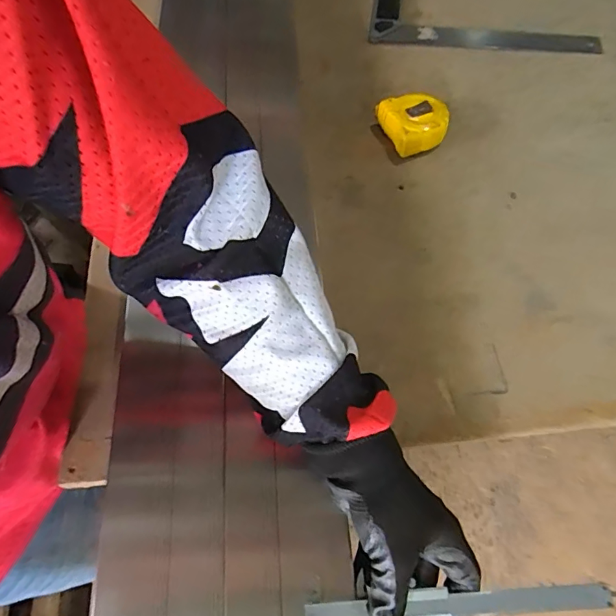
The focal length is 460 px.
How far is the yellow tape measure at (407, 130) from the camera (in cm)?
60.5
